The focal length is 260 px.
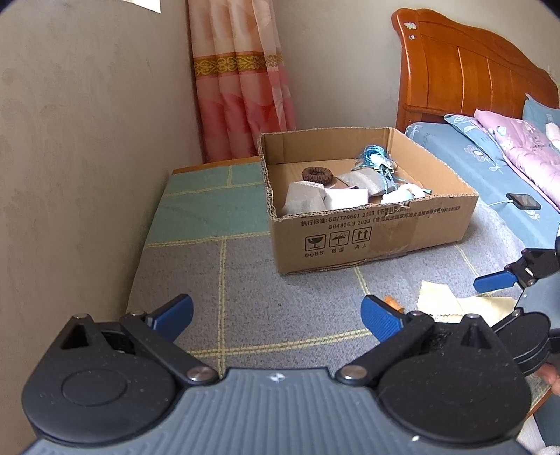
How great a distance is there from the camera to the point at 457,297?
228 mm

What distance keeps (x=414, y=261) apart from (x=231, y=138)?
708mm

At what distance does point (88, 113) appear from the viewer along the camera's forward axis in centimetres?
20.6

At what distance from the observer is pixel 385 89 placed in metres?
1.115

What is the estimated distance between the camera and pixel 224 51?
0.641 m

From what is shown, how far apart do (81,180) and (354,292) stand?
30.1 centimetres

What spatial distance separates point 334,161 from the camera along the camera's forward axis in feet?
1.465

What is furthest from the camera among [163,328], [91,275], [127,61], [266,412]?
[127,61]

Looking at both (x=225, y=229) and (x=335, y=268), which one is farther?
(x=225, y=229)

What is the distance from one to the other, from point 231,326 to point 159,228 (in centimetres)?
19.5

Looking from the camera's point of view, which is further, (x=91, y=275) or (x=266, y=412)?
(x=91, y=275)

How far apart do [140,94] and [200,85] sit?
424 millimetres

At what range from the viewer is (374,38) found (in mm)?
935

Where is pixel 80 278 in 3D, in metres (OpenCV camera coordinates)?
(-0.186, 0.041, 0.194)

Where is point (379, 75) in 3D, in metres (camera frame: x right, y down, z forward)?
(0.520, -0.807, 1.063)

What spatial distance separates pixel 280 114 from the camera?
0.829 meters

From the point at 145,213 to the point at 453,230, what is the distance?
0.424 m

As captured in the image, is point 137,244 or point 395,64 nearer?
point 137,244

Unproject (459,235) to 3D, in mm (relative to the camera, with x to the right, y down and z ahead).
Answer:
(231, 0, 272)

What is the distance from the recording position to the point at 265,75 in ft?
2.373

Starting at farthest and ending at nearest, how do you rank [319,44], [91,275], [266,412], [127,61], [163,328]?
[319,44], [127,61], [91,275], [163,328], [266,412]

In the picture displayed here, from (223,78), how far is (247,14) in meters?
0.234

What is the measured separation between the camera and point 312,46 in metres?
0.963
